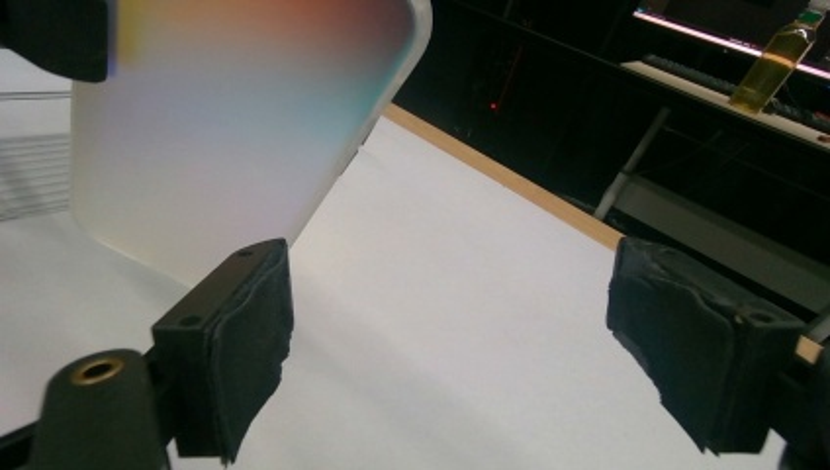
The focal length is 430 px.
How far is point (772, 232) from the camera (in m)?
1.43
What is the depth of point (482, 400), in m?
0.23
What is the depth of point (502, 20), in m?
1.06
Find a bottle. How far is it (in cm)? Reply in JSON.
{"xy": [791, 44], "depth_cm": 94.3}
